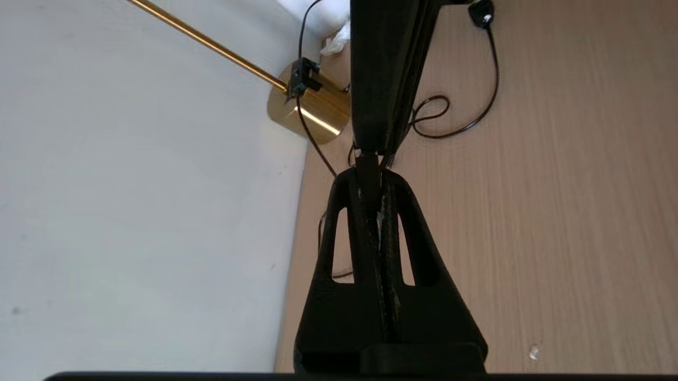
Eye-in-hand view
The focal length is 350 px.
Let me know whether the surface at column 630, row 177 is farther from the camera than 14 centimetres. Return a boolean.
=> True
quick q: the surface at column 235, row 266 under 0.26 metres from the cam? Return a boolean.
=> False
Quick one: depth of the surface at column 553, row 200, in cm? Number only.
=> 34.1
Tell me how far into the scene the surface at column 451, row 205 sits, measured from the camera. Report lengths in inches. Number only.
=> 16.6
